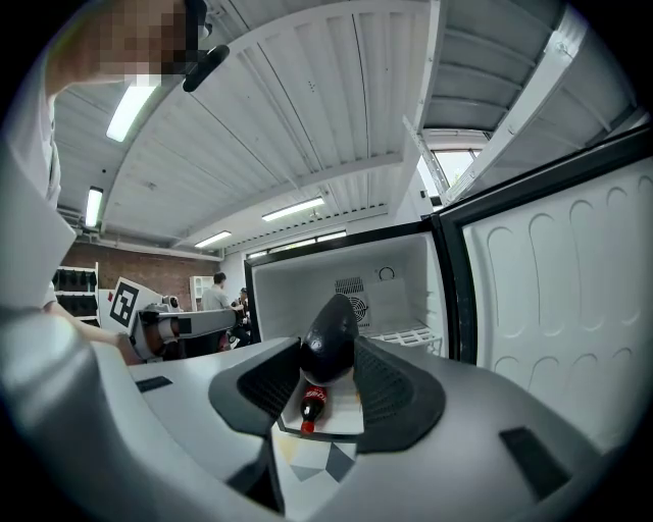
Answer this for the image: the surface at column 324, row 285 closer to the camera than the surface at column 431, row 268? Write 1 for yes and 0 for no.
0

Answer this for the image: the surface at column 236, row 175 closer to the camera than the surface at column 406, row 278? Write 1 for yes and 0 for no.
0

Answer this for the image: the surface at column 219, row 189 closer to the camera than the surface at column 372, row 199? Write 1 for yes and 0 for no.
1

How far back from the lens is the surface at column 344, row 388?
The depth is 37.7 centimetres.

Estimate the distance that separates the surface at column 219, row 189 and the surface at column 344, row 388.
Just about 292.0 centimetres.

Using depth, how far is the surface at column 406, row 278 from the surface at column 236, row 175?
254.8 centimetres

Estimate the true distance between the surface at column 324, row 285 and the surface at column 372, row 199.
Roughly 342.2 centimetres in a straight line.

